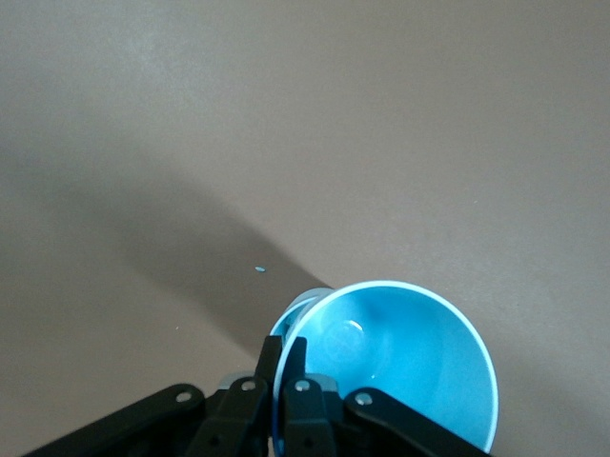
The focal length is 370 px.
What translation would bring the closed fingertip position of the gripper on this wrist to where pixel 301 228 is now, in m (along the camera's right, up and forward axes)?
(0.005, 0.066, 0.123)

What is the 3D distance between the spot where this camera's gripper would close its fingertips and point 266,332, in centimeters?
12.7

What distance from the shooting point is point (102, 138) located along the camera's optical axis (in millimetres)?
282

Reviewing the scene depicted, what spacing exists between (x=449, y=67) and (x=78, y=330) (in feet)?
1.167

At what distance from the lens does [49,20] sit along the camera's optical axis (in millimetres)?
279

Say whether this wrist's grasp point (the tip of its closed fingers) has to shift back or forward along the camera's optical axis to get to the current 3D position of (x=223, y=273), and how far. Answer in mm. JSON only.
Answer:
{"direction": "forward", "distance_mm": 122}

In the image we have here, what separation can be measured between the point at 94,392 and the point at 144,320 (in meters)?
0.069

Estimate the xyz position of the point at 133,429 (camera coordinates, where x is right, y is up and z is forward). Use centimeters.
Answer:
(-4.5, -5.1, 9.5)

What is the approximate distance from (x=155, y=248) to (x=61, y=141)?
11.0 cm

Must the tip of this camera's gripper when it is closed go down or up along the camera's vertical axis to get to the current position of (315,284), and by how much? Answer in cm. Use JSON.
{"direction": "up", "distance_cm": 2.2}

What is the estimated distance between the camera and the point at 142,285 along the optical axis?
0.285 m

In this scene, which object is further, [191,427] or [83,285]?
[83,285]

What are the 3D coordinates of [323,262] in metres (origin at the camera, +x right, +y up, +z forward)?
(0.012, -0.023, 0.289)

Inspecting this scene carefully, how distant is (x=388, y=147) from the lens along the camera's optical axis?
0.288m

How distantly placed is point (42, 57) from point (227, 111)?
5.76 inches

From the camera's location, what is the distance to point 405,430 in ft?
0.314

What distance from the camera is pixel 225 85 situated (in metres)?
0.284

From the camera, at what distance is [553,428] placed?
0.975 ft

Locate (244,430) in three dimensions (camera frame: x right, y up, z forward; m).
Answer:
(-0.016, -0.049, 0.090)

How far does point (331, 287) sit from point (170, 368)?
0.141 m

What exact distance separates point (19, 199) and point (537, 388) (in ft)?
1.426

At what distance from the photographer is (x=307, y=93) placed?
11.25 inches

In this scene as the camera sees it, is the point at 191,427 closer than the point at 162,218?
Yes

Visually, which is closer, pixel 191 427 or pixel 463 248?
pixel 191 427

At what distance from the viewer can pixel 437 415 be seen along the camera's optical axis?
155mm
